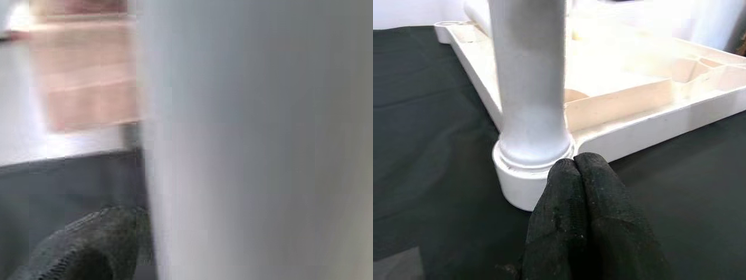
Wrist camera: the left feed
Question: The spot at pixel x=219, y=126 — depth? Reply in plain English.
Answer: I'd estimate 56 mm.

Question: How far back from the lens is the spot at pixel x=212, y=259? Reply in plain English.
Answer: The spot at pixel x=212, y=259 sits about 64 mm away.

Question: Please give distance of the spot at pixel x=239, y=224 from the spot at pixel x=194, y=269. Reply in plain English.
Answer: Just about 13 mm.

